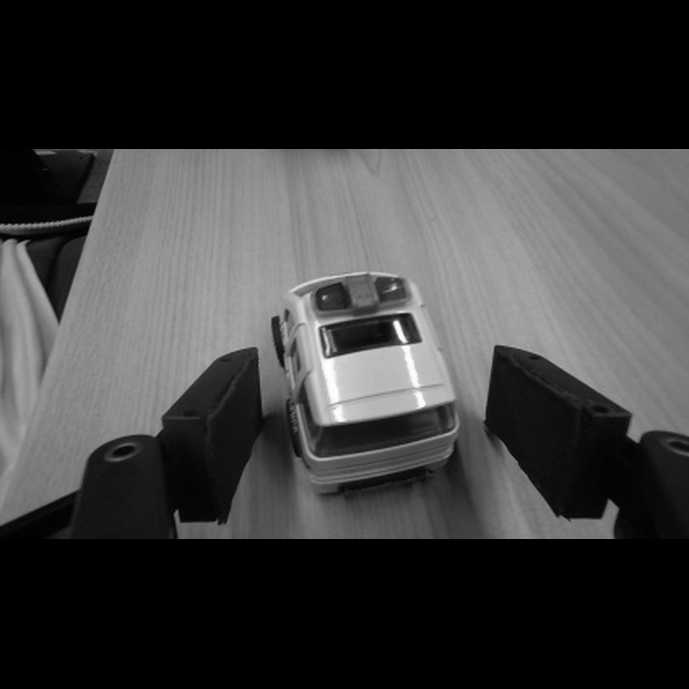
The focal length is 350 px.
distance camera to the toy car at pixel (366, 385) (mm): 69
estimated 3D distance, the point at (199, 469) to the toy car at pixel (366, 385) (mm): 34
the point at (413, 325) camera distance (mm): 77
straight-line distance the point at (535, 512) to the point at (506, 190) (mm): 137
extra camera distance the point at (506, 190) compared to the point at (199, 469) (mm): 101
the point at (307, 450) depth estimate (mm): 77
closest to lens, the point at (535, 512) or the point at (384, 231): point at (535, 512)
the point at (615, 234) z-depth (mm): 148
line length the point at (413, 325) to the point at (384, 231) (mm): 82
